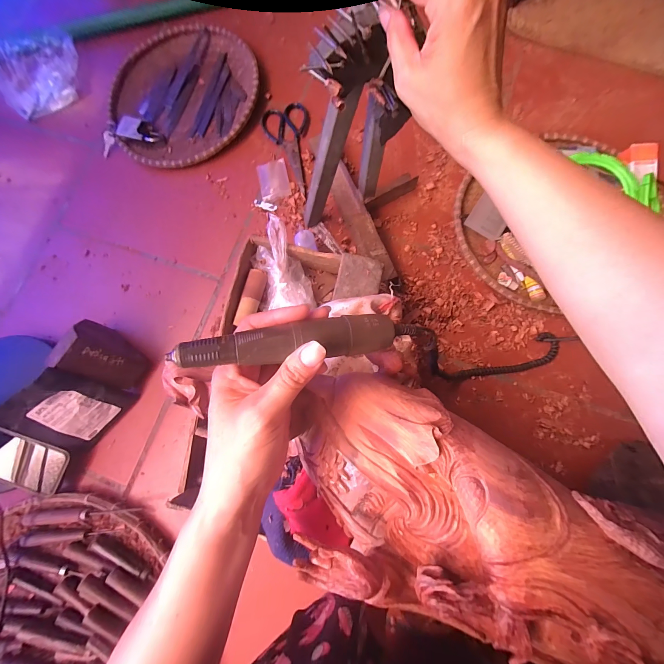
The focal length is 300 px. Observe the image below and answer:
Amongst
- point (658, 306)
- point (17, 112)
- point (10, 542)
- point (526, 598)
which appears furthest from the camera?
point (17, 112)

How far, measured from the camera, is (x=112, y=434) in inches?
21.04

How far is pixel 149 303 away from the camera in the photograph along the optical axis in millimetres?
578

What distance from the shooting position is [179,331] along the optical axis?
1.847 ft

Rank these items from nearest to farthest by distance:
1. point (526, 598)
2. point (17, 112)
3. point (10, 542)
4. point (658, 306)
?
point (658, 306) → point (526, 598) → point (10, 542) → point (17, 112)

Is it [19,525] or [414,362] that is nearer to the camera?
[414,362]

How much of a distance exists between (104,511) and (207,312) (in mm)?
370

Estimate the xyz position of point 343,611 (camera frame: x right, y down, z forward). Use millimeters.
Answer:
(9, 216, 231)

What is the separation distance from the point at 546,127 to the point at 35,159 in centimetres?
105.2

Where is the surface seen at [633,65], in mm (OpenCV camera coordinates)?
(572, -505, 567)

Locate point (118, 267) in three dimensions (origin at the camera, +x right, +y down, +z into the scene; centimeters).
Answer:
(-42.5, -12.8, 59.4)

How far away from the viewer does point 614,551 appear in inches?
8.15

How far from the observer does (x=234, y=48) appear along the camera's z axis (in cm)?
64.2

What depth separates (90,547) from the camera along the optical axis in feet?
1.56

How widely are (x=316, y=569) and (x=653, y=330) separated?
242 millimetres

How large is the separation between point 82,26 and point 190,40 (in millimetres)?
250

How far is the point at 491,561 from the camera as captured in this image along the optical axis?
7.58 inches

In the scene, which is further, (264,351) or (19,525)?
(19,525)

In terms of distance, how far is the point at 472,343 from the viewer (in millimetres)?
514

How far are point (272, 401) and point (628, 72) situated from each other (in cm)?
87.6

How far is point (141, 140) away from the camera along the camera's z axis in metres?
0.62

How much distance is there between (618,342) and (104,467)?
707 mm

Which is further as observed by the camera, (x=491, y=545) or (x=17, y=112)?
(x=17, y=112)
